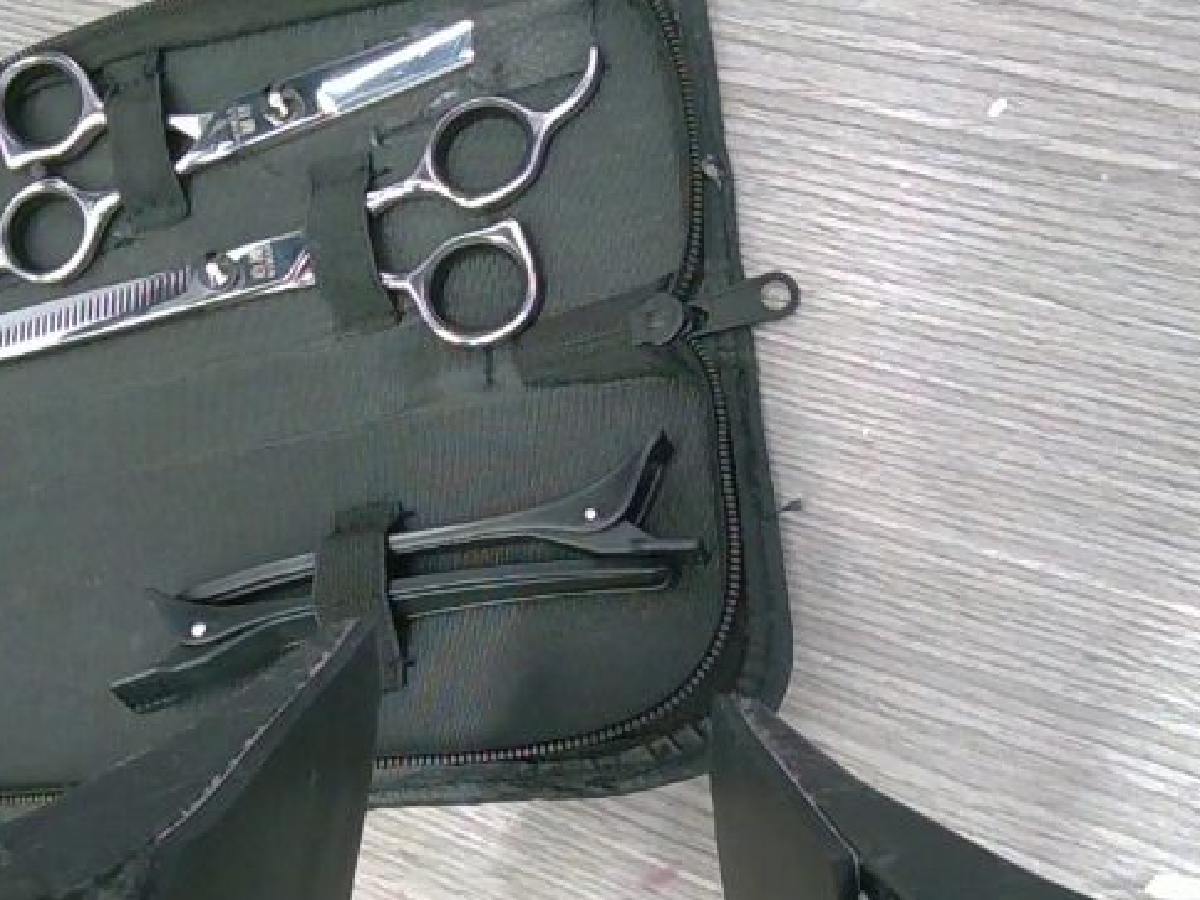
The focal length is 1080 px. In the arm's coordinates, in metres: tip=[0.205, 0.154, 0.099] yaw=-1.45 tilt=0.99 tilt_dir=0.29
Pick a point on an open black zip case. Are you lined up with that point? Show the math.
Open black zip case: at (63, 544)
Spot straight below the gripper: (620, 706)
Error right in the picture ≈ -0.137 m
Error up in the picture ≈ 0.037 m
Picture right, in the arm's axes = (cos(yaw), sin(yaw)) = (cos(-1.45), sin(-1.45)) = (0.121, -0.993)
Picture up, in the arm's axes = (-sin(yaw), cos(yaw)) = (0.993, 0.121)
Move = error right × picture right + error up × picture up = -0.137 × (0.121, -0.993) + 0.037 × (0.993, 0.121) = (0.020, 0.141) m
Goal = tip + move = (0.205, 0.154) + (0.020, 0.141) = (0.225, 0.295) m
Distance to move = √(0.020² + 0.141²) = 0.142 m
Lined up (within 0.02 m)? 0.142 ≥ 0.02, so no
